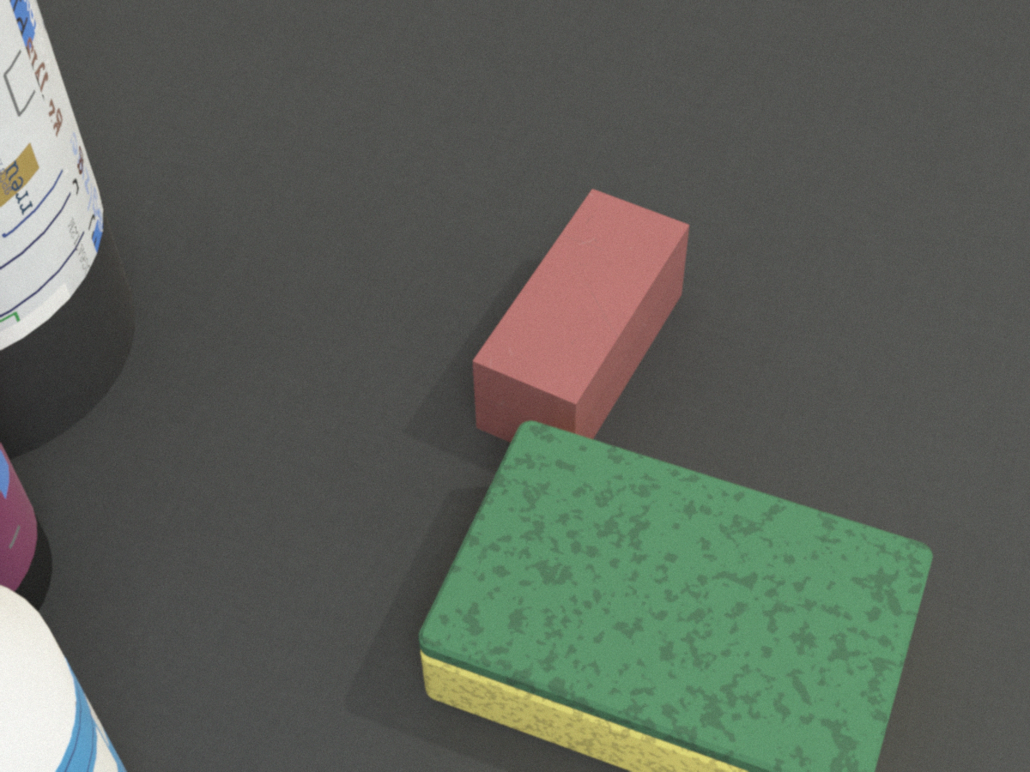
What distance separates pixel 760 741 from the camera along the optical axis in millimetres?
319

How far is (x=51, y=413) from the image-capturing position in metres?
0.40

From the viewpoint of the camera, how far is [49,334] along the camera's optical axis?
37.8 cm

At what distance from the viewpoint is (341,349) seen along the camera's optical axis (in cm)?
41.9

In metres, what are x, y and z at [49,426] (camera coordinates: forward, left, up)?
(0.398, 0.120, -0.011)

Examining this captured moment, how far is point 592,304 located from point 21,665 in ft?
0.59

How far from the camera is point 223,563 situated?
0.38 metres

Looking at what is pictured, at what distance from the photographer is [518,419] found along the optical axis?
1.278ft

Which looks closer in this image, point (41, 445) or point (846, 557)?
point (846, 557)

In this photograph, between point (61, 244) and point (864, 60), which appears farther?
point (864, 60)

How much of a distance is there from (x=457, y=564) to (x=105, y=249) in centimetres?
12.9

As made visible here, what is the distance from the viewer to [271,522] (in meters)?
0.39

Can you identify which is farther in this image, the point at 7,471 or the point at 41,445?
the point at 41,445

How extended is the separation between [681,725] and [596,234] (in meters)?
0.14

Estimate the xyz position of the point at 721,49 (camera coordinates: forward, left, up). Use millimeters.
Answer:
(490, -66, 107)

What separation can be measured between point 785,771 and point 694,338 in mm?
139

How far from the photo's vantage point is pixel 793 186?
17.86 inches
